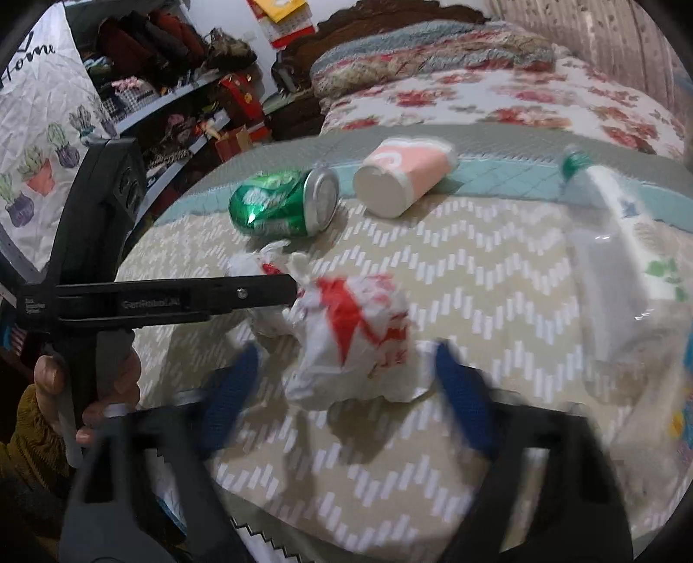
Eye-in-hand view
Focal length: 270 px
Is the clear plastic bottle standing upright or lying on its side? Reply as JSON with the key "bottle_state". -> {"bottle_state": "lying on its side"}
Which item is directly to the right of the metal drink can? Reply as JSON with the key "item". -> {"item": "paper cup"}
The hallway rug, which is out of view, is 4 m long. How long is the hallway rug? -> The hallway rug is 4 m long.
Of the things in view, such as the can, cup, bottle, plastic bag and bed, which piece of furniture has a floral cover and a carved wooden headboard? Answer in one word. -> Bed
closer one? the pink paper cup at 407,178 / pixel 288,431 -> It looks like pixel 288,431 is nearer.
